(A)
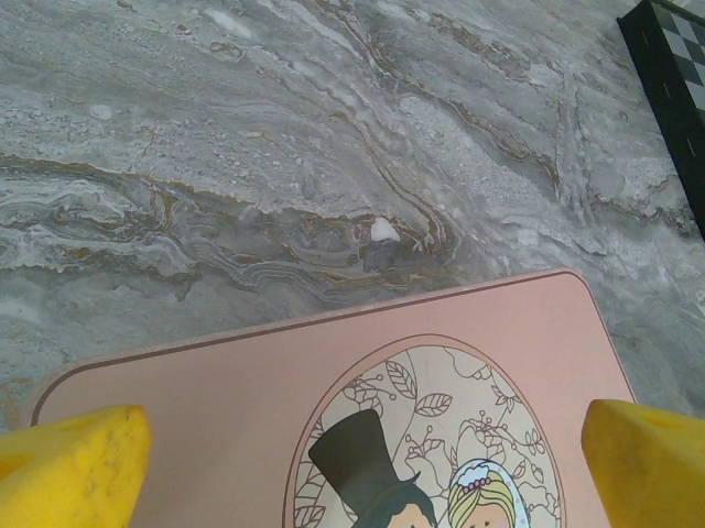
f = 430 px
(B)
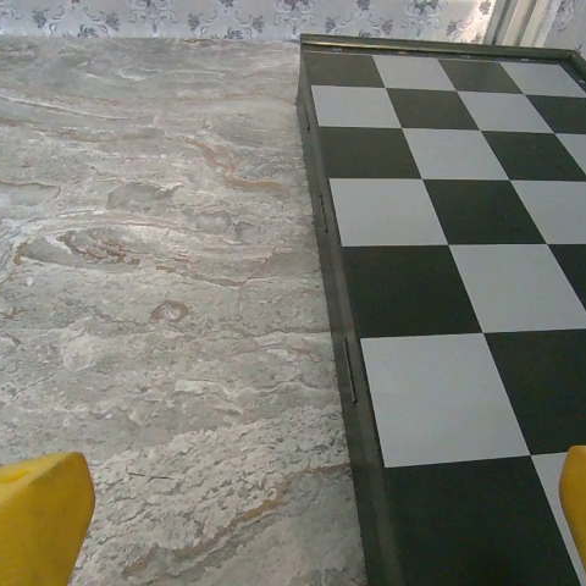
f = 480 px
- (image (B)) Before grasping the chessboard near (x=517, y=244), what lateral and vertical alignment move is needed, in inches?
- right: 3 inches, up: 0 inches
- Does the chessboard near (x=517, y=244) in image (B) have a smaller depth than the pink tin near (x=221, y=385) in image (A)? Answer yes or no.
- no
